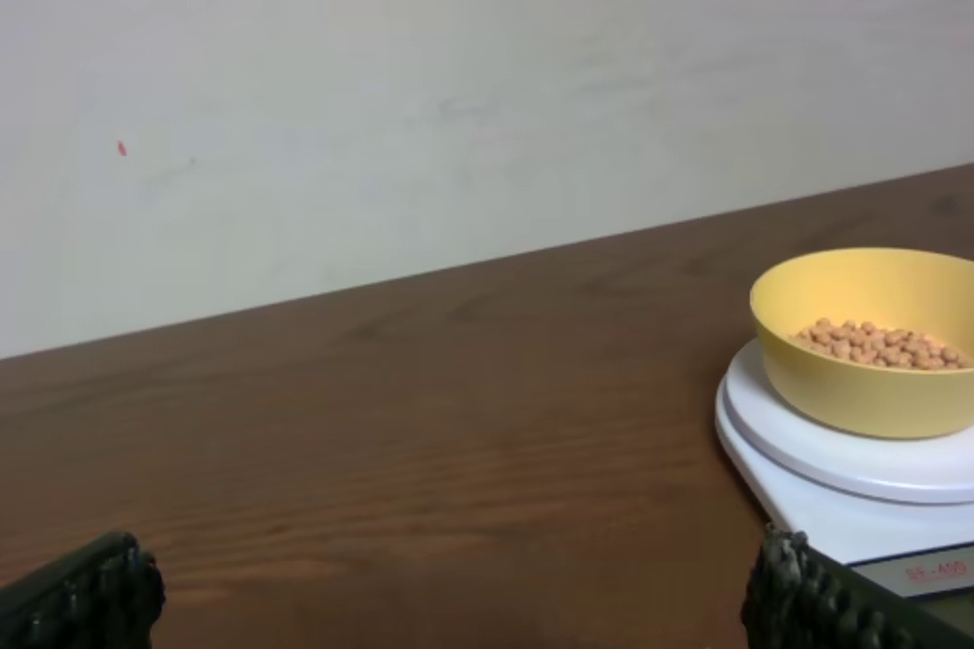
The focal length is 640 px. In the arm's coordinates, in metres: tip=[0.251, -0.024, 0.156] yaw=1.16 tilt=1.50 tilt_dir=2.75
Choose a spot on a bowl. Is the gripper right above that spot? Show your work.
Bowl: at (900, 381)
Where the gripper would land: below the picture
Offset right in the picture ≈ 0.167 m
Offset up in the picture ≈ 0.147 m
Picture right, in the arm's axes = (cos(yaw), sin(yaw)) = (cos(1.16), sin(1.16)) = (0.399, 0.917)
Picture up, in the arm's axes = (-sin(yaw), cos(yaw)) = (-0.917, 0.399)
Move = offset right · picture right + offset up · picture up = 0.167 · (0.399, 0.917) + 0.147 · (-0.917, 0.399) = (-0.068, 0.212) m
New position = tip + move = (0.251, -0.024) + (-0.068, 0.212) = (0.183, 0.188) m
Length of the move = √((-0.068)² + 0.212²) = 0.223 m
Lined up (within 0.02 m)? 0.223 ≥ 0.02, so no
